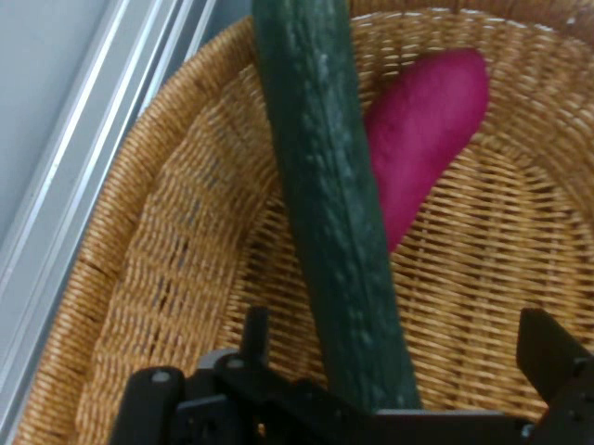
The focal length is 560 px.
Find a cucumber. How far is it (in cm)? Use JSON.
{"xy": [306, 60], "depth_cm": 21.6}
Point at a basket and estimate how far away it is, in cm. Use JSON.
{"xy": [188, 246], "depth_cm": 28.1}
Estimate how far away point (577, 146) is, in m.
0.26
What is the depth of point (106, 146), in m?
0.42
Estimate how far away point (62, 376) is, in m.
0.23
